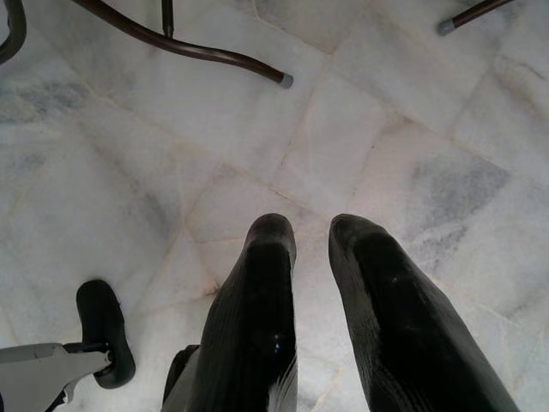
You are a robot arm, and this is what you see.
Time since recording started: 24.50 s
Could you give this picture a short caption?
Black gripper fingers above a pale floor
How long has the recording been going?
The recording has been going for 24.50 s.
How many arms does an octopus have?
An octopus has eight arms.
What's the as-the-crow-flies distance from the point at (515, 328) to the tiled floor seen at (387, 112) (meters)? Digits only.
0.466
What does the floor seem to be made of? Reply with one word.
Marble
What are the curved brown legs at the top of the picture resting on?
The pale tiled floor
